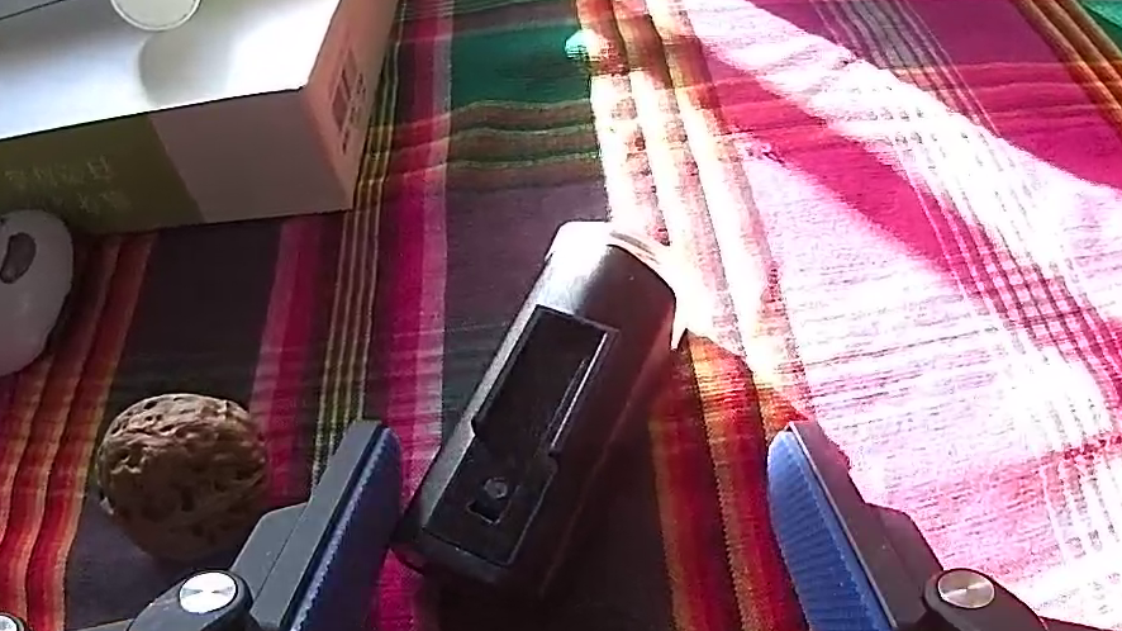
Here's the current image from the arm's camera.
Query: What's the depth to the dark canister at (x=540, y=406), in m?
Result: 0.115 m
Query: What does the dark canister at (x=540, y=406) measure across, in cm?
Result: 2.3 cm
